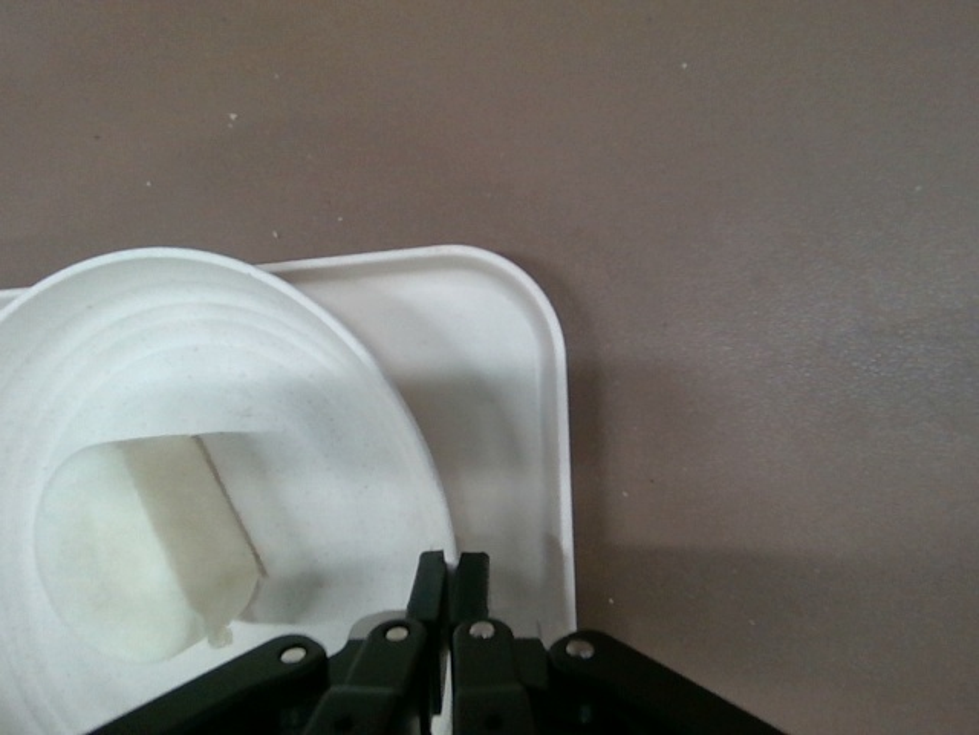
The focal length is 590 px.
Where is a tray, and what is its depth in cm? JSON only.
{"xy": [505, 329], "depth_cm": 17.4}
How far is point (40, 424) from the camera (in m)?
0.204
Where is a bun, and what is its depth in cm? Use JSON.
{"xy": [146, 545], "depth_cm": 15.6}
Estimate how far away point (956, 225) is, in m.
0.155
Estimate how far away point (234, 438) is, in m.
0.192
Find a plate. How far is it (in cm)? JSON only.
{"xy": [231, 329], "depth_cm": 18.6}
